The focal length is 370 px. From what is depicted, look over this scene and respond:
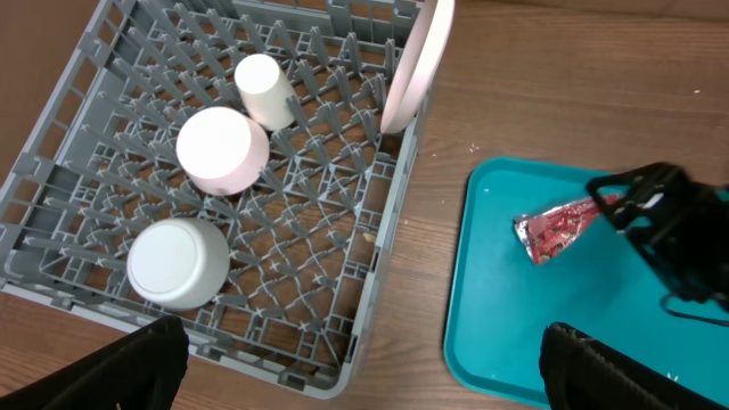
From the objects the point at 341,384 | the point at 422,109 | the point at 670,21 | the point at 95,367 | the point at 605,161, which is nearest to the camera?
the point at 95,367

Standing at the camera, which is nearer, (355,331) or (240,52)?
(355,331)

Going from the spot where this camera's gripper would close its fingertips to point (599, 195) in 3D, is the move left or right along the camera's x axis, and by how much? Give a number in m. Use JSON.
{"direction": "right", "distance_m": 0.223}

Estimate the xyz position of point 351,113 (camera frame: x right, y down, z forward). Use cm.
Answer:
(-2.2, -13.8, 55.1)

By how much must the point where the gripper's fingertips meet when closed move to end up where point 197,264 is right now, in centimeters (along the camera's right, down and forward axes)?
(-19.2, 3.4, 32.7)

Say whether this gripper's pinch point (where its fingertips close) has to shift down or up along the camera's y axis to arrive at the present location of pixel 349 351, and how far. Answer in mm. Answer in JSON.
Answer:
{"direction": "down", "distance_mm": 118}

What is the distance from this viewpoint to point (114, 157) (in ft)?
1.817

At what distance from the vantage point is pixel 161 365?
84mm

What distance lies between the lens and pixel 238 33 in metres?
0.608

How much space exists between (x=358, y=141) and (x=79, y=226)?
0.427 m

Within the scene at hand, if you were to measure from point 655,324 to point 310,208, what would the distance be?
18.21 inches

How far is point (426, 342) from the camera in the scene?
0.472 meters

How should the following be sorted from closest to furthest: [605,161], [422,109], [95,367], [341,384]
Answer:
[95,367]
[341,384]
[422,109]
[605,161]

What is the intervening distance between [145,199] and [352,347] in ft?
1.226

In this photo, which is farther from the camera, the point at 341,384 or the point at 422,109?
the point at 422,109

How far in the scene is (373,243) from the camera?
1.635ft

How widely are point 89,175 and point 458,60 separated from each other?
1.906ft

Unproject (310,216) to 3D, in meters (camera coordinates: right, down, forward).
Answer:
(-0.077, 0.015, 0.517)

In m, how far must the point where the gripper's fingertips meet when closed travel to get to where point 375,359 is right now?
0.410

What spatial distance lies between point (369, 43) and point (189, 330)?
0.469 meters

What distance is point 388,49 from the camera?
0.490m

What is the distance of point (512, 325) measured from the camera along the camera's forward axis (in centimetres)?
46.6

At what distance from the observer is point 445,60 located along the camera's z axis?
571 millimetres

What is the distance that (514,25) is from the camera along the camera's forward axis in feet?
1.890

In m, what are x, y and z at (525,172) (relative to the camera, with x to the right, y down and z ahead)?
(0.221, -0.046, 0.512)

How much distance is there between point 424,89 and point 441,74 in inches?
8.56

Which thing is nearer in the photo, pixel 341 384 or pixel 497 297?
pixel 341 384
